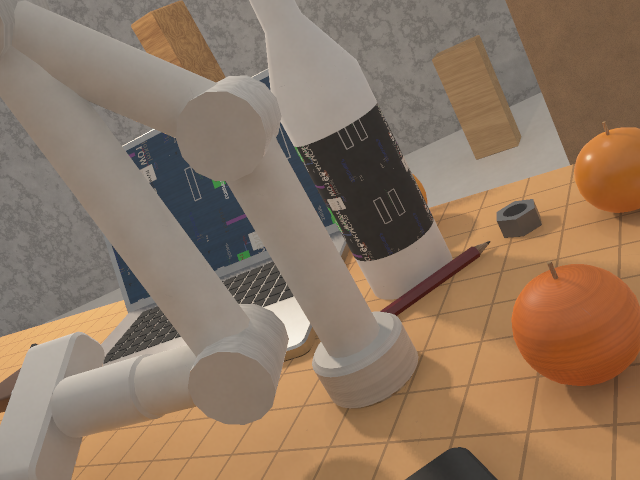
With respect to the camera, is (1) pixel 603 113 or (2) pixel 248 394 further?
(1) pixel 603 113

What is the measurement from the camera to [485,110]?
2.90m

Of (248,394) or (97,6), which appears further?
(97,6)

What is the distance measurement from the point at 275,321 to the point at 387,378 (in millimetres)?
81

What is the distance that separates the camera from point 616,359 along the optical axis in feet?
1.02

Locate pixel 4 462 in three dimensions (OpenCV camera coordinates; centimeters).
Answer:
(-21.3, 15.0, 42.8)

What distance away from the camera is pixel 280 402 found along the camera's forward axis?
0.48 meters

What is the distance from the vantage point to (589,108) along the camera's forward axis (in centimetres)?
169.7

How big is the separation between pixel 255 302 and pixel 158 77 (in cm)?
32.8

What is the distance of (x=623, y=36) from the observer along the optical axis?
157.9cm

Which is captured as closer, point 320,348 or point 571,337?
point 571,337

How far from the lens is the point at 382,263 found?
52.0cm

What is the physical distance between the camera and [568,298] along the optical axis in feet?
1.04

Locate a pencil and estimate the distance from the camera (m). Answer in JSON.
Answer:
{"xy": [435, 279], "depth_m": 0.512}

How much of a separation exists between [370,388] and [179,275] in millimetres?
142

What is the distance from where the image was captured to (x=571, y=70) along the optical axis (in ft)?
5.46

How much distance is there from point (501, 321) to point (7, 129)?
4132mm

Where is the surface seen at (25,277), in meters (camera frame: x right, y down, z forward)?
(-2.024, 0.258, 4.358)
